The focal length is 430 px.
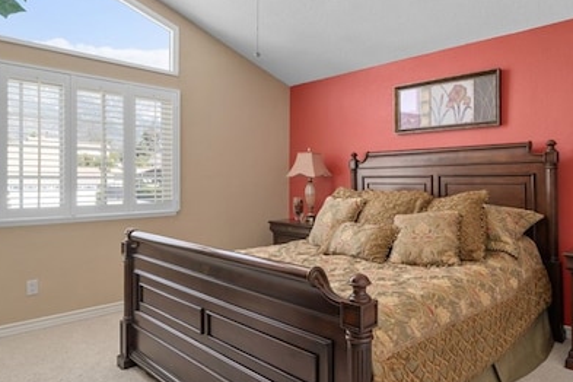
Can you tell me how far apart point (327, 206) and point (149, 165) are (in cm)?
193

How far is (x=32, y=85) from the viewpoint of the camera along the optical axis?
154 inches

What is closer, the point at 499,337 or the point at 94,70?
the point at 499,337

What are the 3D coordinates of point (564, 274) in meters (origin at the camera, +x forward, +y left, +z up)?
(3.02, -2.15, -0.65)

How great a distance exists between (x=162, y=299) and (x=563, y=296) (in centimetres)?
288

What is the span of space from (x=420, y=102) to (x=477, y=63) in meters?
0.64

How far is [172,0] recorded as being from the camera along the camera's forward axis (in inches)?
174

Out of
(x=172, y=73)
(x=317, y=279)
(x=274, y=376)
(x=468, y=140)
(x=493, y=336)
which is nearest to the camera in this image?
(x=317, y=279)

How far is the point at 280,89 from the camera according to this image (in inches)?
214

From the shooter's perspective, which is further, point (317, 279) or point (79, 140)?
point (79, 140)

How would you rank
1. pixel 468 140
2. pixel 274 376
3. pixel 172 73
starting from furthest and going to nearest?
pixel 172 73, pixel 468 140, pixel 274 376

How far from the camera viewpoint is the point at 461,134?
12.1 feet

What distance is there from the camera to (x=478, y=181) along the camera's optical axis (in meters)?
3.42

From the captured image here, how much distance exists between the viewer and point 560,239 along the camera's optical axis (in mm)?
3034

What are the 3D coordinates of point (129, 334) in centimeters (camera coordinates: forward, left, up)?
(307, 102, -96)

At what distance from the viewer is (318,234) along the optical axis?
11.4ft

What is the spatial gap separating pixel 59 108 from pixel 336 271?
294 centimetres

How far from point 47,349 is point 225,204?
2104 mm

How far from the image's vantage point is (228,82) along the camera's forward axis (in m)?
4.97

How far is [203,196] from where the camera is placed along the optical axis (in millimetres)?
4840

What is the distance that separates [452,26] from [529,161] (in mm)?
1307

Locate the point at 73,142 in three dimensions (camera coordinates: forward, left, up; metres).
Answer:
(4.09, 1.83, 0.44)

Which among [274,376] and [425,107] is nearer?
[274,376]
